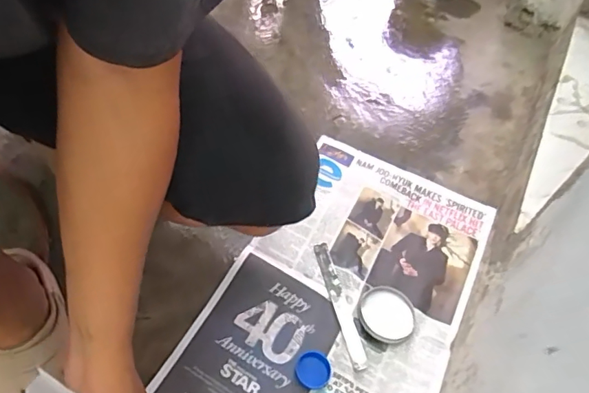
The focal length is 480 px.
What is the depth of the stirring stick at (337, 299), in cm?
67.8
